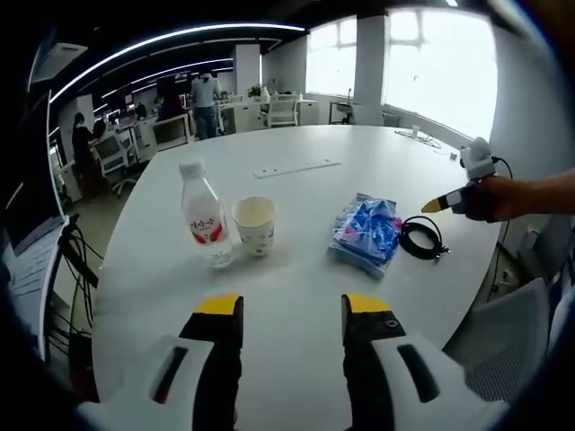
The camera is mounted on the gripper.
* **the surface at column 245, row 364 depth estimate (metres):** 0.168
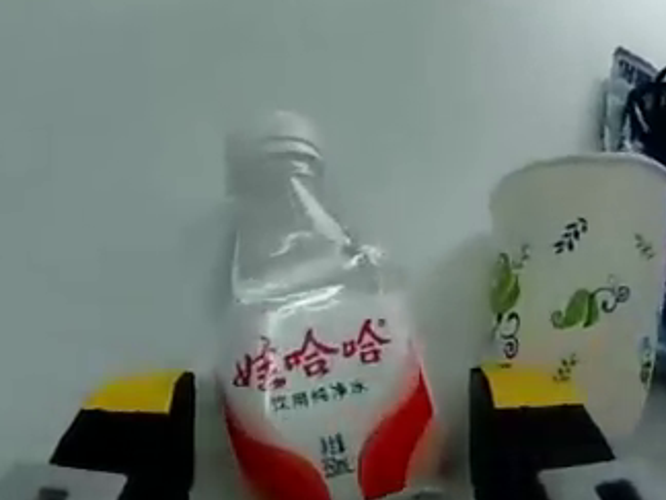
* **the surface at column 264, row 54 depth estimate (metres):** 0.190
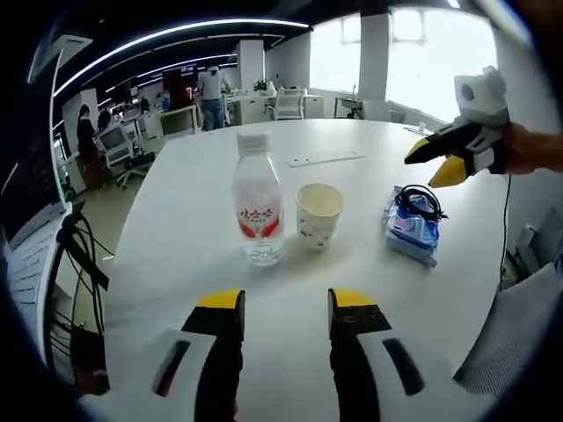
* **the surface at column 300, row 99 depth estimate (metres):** 2.726
